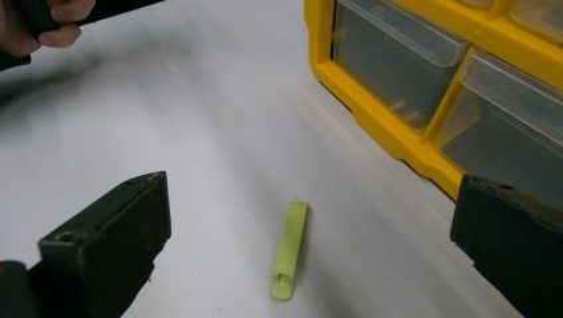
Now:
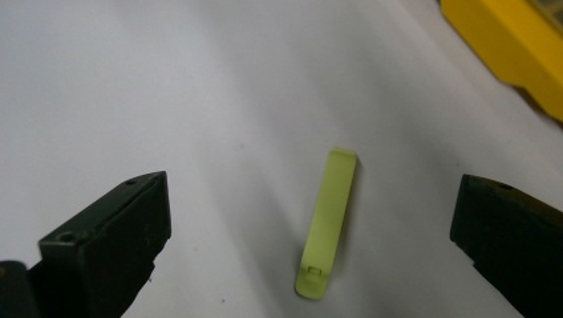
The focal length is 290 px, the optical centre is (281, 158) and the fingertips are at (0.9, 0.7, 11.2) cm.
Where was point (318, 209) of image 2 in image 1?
[283, 236]
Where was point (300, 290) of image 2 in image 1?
[274, 294]
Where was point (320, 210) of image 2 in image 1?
[285, 237]
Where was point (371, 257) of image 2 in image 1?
[322, 270]
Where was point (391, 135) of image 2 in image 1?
[329, 191]
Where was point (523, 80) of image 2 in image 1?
[401, 154]
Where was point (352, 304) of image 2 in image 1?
[311, 302]
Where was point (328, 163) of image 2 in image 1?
[289, 209]
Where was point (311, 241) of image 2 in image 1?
[279, 257]
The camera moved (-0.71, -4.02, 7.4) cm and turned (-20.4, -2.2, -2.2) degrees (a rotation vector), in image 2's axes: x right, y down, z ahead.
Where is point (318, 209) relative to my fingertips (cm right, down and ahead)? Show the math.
Match in image 1: (283, 236)
Lens distortion: small
With the camera's turn undone = (283, 236) rotated by (20.4, 2.2, 2.2) degrees = (293, 131)
Disparity in y = 131 - 209 = -78 px
Pixels from centre = 131 - 158 = -27 px
Depth = (focal length * move down - pixels from centre * move ahead) / disparity = (290 * (-4.02) - (-27) * 7.4) / (-78) = (-1165.8 - (-199.8)) / (-78) = -966 / (-78) = 12.4 cm
Right of the camera = (x - centre x) * depth / focal length = (318 - 281) * 12.4 / 290 = 1.6 cm
Down from the camera = (y - centre y) * depth / focal length = (209 - 158) * 12.4 / 290 = 2.2 cm
Offset = (right, down, depth) - fingertips = (1.6, 2.2, 12.4) - (0.9, 0.7, 11.2) = (0.7, 1.5, 1.2) cm
Would the fingertips close on that exact spot? maybe
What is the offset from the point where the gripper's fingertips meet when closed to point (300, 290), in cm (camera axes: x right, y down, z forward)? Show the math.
Match in image 1: (274, 294)
Lens distortion: small
With the camera's turn undone = (274, 294) rotated by (20.4, 2.2, 2.2) degrees = (283, 182)
Disparity in y = 182 - 290 = -108 px
Pixels from centre = 182 - 158 = 24 px
Depth = (focal length * move down - pixels from centre * move ahead) / disparity = (290 * (-4.02) - 24 * 7.4) / (-108) = (-1165.8 - 177.6) / (-108) = -1343.4 / (-108) = 12.4 cm
Right of the camera = (x - centre x) * depth / focal length = (300 - 281) * 12.4 / 290 = 0.8 cm
Down from the camera = (y - centre y) * depth / focal length = (290 - 158) * 12.4 / 290 = 5.6 cm
Offset = (right, down, depth) - fingertips = (0.8, 5.6, 12.4) - (0.9, 0.7, 11.2) = (-0.1, 4.9, 1.2) cm
Would the fingertips close on that exact spot? no
